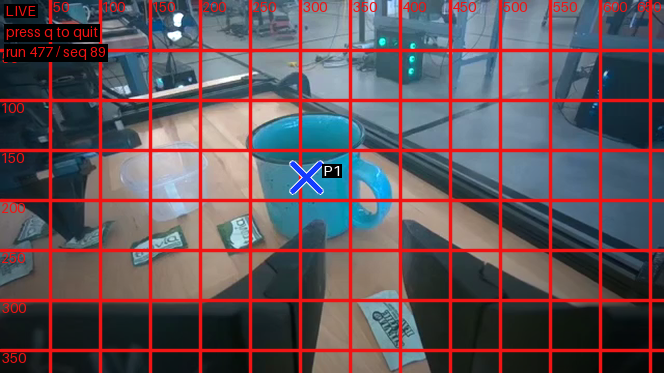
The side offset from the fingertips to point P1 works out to 1.2 inches left.
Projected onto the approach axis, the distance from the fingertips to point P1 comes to 7.1 inches.
